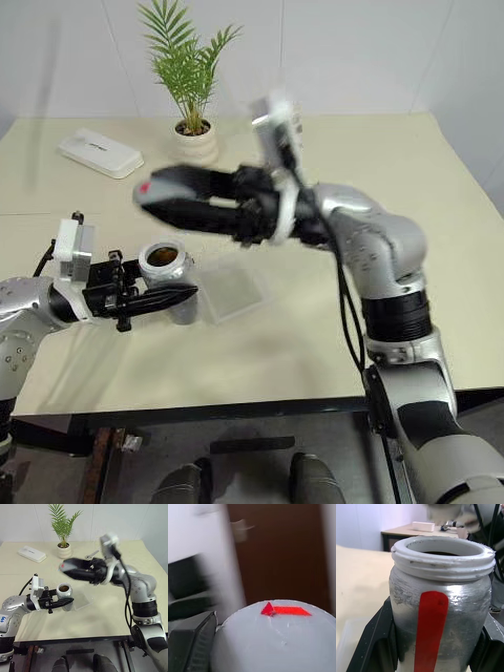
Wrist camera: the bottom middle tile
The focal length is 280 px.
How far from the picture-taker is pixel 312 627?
0.095 m

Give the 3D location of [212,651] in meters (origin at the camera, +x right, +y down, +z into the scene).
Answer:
(-0.013, 0.020, 0.090)

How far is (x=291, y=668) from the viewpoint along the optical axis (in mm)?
82

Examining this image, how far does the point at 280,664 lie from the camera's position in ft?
0.272

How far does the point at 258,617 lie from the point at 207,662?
0.025 m

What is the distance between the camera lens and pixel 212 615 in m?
0.097

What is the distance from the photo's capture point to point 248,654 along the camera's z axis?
0.283ft

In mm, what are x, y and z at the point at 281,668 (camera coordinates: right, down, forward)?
(9, 24, 82)

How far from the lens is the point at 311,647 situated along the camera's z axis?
0.088 meters

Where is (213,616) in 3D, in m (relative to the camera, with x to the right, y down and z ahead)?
(-0.013, 0.010, 0.097)

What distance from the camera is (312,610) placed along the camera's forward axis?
10.3 centimetres

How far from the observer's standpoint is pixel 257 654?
86 mm

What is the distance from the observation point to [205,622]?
8.9 cm
